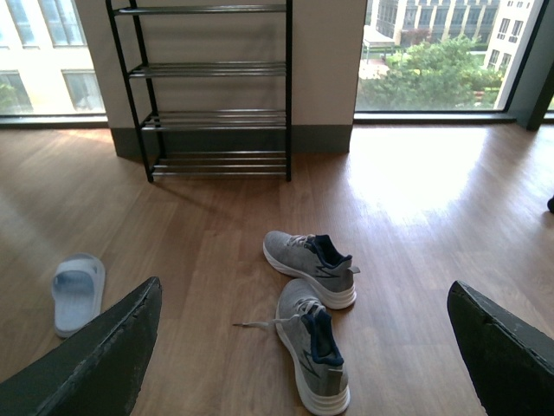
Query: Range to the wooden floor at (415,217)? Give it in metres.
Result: approximately 1.024 metres
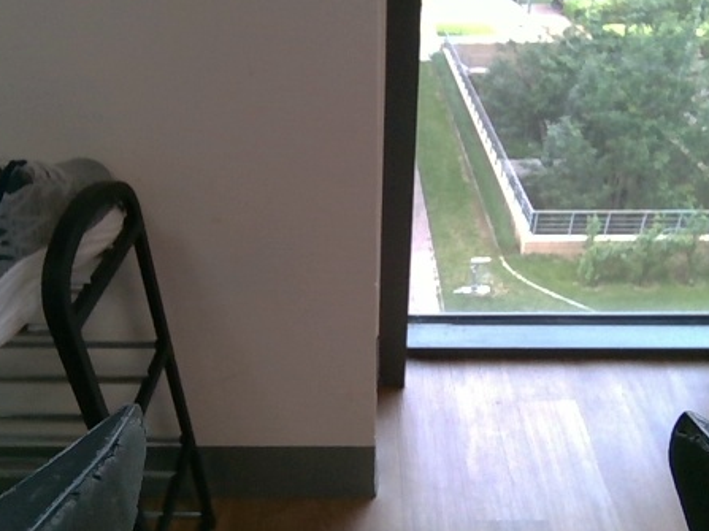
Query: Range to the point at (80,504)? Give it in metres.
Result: approximately 0.077 metres
